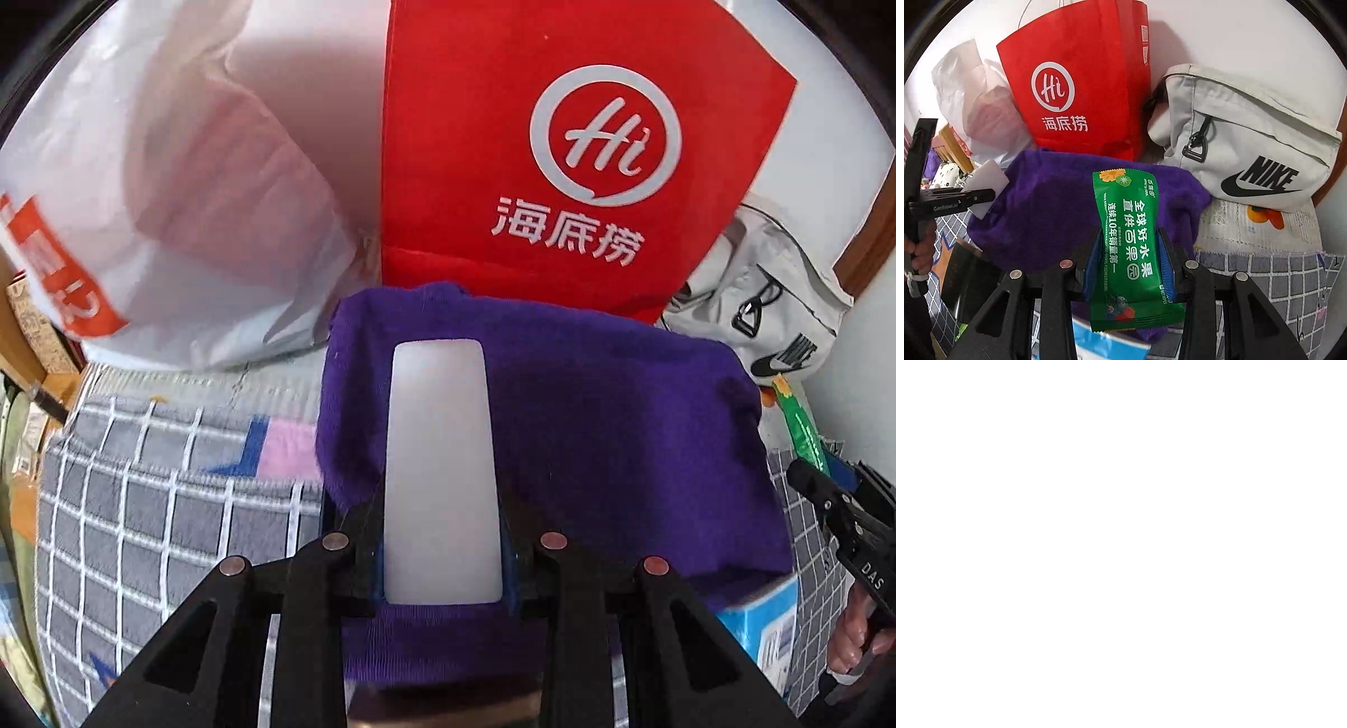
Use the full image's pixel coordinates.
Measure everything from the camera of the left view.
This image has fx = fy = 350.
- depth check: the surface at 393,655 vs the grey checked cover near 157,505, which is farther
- The grey checked cover near 157,505 sits farther back.
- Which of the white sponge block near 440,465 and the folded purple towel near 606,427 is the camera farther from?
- Probably the folded purple towel.
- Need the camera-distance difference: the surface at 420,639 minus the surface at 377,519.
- Something like 4.2 cm.
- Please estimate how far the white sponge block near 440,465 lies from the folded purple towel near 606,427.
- Estimated: 17.0 cm.
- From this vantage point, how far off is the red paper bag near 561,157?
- Depth: 13.9 cm.
